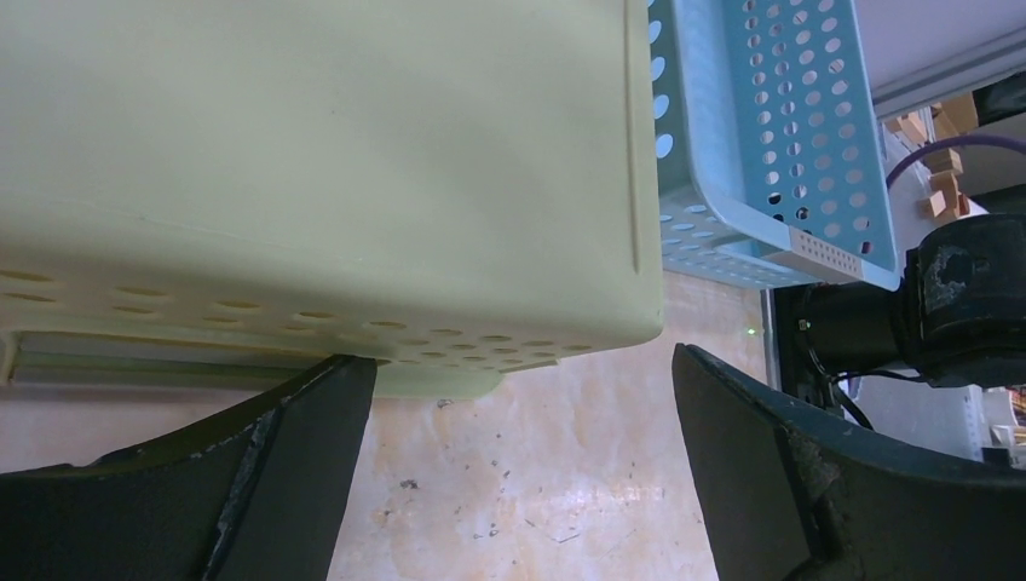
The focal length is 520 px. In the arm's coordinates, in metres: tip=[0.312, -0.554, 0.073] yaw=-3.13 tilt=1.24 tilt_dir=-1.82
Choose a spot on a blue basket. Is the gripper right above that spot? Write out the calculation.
Blue basket: pixel (796, 111)
Going straight down, the gripper lands at: (521, 358)
Error right in the picture ≈ 0.232 m
Error up in the picture ≈ 0.186 m
Picture right, in the arm's axes = (cos(yaw), sin(yaw)) = (cos(-3.13), sin(-3.13)) = (-1.000, -0.012)
Picture up, in the arm's axes = (-sin(yaw), cos(yaw)) = (0.012, -1.000)
Move = error right · picture right + error up · picture up = 0.232 · (-1.000, -0.012) + 0.186 · (0.012, -1.000) = (-0.230, -0.189) m
Target = tip + move = (0.312, -0.554) + (-0.230, -0.189) = (0.082, -0.743) m
Distance to move = √((-0.230)² + (-0.189)²) = 0.298 m
Lined up (within 0.02 m)? 0.298 ≥ 0.02, so no
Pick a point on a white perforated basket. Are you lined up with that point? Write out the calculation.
White perforated basket: pixel (311, 176)
Going straight down, the gripper lands at: (521, 358)
Error right in the picture ≈ -0.070 m
Error up in the picture ≈ 0.020 m
Picture right, in the arm's axes = (cos(yaw), sin(yaw)) = (cos(-3.13), sin(-3.13)) = (-1.000, -0.012)
Picture up, in the arm's axes = (-sin(yaw), cos(yaw)) = (0.012, -1.000)
Move = error right · picture right + error up · picture up = -0.070 · (-1.000, -0.012) + 0.020 · (0.012, -1.000) = (0.070, -0.019) m
Target = tip + move = (0.312, -0.554) + (0.070, -0.019) = (0.382, -0.573) m
Distance to move = √(0.070² + (-0.019)²) = 0.073 m
Lined up (within 0.02 m)? 0.073 ≥ 0.02, so no
